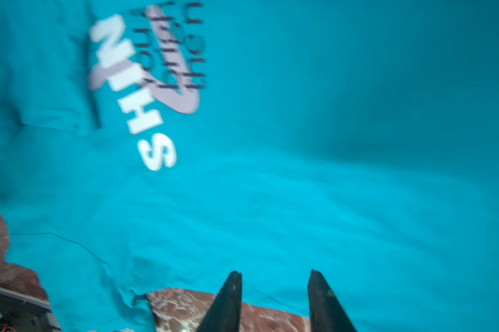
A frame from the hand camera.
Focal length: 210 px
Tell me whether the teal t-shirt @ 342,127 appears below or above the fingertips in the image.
Above.
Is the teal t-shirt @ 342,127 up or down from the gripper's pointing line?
Up.
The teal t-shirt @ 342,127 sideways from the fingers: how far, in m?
Right 0.047 m.
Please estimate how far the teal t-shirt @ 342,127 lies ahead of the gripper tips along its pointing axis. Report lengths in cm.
7.2 cm.
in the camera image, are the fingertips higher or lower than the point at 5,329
Higher.
